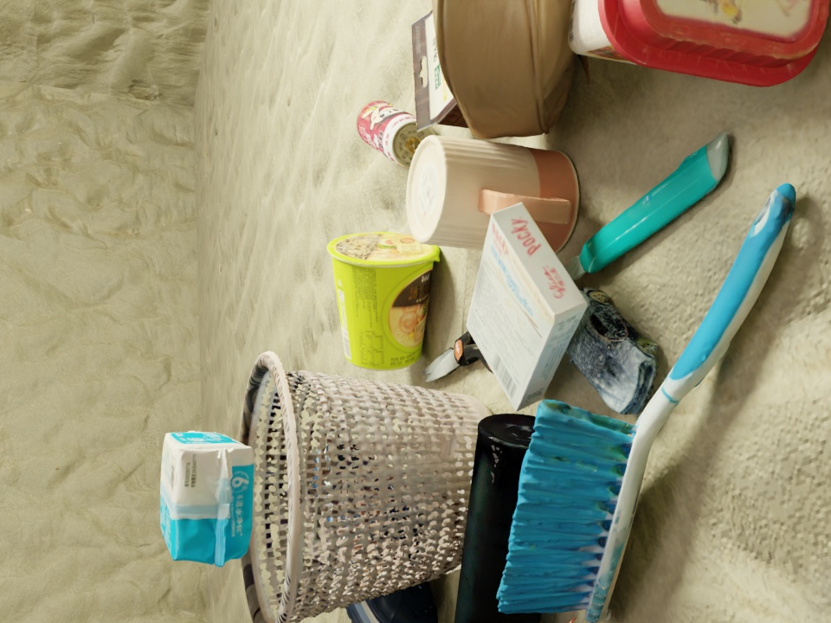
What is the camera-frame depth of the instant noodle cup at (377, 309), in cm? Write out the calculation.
Opposite edges: (383, 231), (383, 370)
Actual size across the view: about 14.3 cm
Size in pixels = 370 - 231 = 139 px
Focal length: about 790 px
Depth = focal length * actual size / size in pixels = 790 * 14.3 / 139 = 81.3 cm
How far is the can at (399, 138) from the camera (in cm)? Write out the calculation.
Opposite edges: (361, 109), (416, 148)
Actual size across the view: about 7.3 cm
Size in pixels = sqrt((416 - 361)^2 + (148 - 109)^2) = 67 px
Depth = focal length * actual size / size in pixels = 790 * 7.3 / 67 = 86.1 cm
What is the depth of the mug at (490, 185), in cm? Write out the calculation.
Opposite edges: (406, 187), (579, 205)
Actual size across the view: about 12.7 cm
Size in pixels = sqrt((579 - 406)^2 + (205 - 187)^2) = 174 px
Depth = focal length * actual size / size in pixels = 790 * 12.7 / 174 = 57.7 cm
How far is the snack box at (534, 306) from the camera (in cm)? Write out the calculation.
Opposite edges: (521, 204), (515, 410)
Actual size across the view: about 14.4 cm
Size in pixels = sqrt((521 - 515)^2 + (410 - 204)^2) = 206 px
Depth = focal length * actual size / size in pixels = 790 * 14.4 / 206 = 55.2 cm
